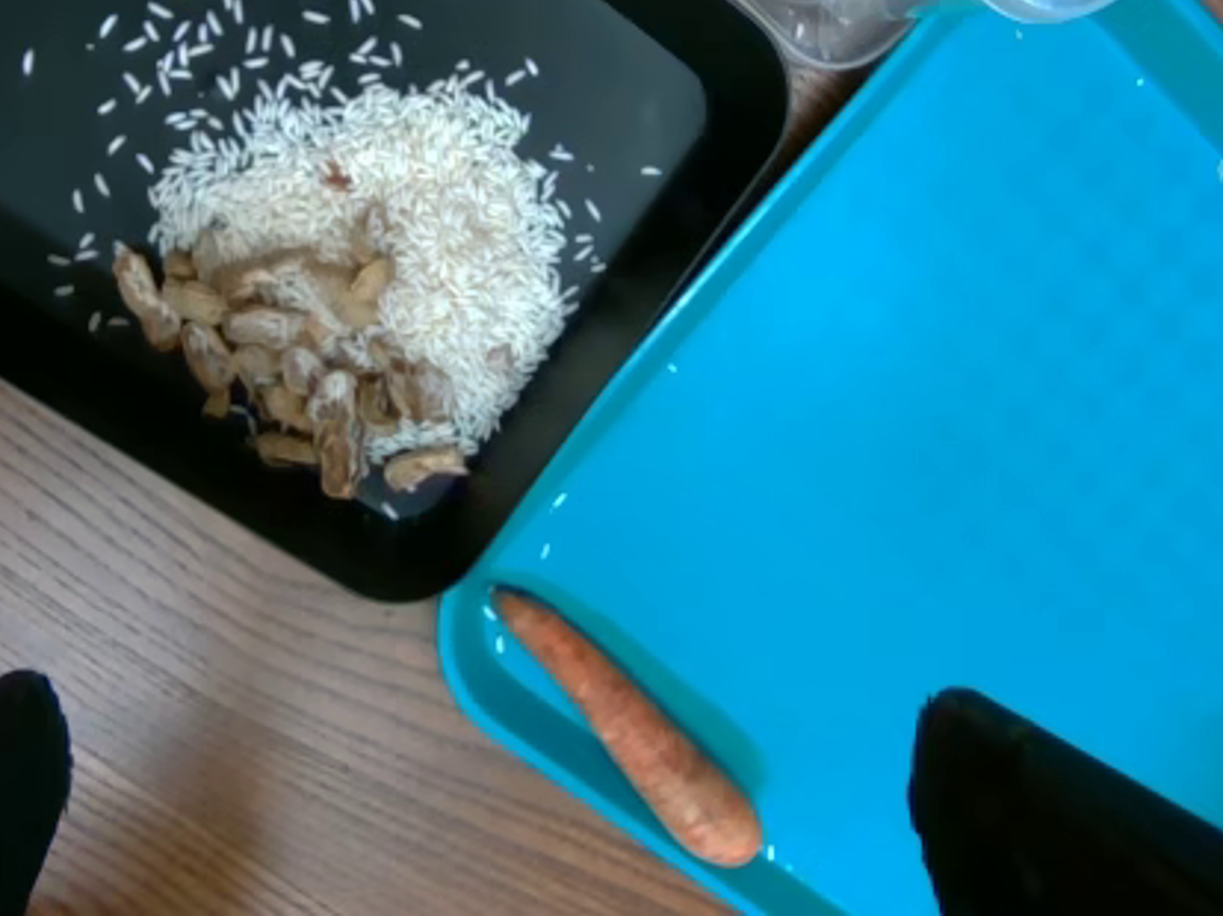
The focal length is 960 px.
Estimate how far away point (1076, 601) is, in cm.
32.9
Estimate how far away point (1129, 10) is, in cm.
28.0
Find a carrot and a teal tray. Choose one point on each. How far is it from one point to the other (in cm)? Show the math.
Carrot: at (698, 799), depth ≈ 30.6 cm
Teal tray: at (1005, 444), depth ≈ 31.4 cm
Gap in the image plane ≈ 15.3 cm
Depth gap = 31.4 − 30.6 = 0.8 cm
Distance = √(gap in the image plane² + depth gap²) = √(15.3² + 0.8²) = 15.3 cm
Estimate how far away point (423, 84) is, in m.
0.276
